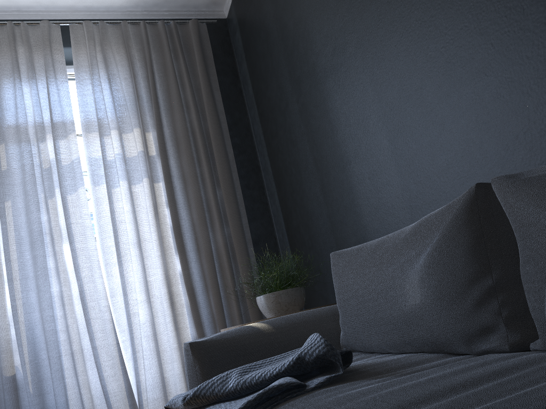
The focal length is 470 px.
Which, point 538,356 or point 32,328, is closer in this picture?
point 538,356

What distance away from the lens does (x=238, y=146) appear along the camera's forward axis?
11.3 ft

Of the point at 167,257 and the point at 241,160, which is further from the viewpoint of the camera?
the point at 241,160

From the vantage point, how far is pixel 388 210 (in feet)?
6.49

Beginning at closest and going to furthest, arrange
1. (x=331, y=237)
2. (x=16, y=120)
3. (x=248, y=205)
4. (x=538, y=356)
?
1. (x=538, y=356)
2. (x=331, y=237)
3. (x=16, y=120)
4. (x=248, y=205)

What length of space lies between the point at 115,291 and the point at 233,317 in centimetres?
72

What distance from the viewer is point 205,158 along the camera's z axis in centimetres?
310

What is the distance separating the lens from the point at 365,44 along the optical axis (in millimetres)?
1964

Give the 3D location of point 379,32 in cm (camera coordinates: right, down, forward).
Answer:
(42, -71, 186)

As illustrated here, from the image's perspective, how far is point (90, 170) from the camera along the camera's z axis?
9.58 ft

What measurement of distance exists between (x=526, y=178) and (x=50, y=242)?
2.52 meters

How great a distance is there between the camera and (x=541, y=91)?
123 cm

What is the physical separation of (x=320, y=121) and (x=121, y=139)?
1.32 metres

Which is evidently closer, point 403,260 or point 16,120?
point 403,260

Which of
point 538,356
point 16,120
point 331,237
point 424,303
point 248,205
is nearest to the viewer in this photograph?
point 538,356

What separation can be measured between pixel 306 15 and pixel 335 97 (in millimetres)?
507

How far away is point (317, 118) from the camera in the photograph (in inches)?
97.6

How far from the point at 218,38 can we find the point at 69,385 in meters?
2.63

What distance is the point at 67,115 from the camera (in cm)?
298

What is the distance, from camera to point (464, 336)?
1.09m

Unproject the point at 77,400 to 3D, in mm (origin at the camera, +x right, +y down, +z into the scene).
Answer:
(-1041, 1004, 2518)

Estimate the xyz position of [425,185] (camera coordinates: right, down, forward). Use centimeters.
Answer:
(56, -10, 173)

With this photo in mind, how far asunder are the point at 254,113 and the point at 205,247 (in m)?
1.09
